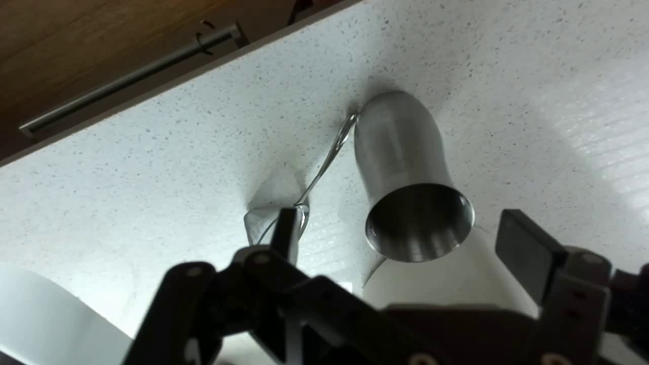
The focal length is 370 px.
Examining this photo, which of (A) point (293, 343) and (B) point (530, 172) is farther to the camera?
(B) point (530, 172)

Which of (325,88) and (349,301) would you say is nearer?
(349,301)

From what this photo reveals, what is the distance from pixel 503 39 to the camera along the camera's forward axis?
35.1 centimetres

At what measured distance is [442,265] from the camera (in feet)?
1.46

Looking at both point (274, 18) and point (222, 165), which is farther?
point (274, 18)

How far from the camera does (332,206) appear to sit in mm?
474

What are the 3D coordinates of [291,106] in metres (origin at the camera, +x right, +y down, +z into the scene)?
(-0.037, -0.082, 0.392)

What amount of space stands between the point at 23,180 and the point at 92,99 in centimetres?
12.6

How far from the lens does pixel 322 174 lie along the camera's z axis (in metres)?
0.42

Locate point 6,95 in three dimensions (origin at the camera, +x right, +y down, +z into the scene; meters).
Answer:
(-1.170, -0.323, 1.358)

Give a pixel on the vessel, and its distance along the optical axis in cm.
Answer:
(400,147), 30.8 cm

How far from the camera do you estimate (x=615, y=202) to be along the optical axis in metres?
0.47

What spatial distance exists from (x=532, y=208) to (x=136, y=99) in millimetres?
491

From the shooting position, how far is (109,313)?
0.60 m

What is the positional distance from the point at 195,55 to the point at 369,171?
0.27 metres

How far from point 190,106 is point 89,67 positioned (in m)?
1.18

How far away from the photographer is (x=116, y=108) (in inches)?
15.83

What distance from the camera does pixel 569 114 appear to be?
398 mm
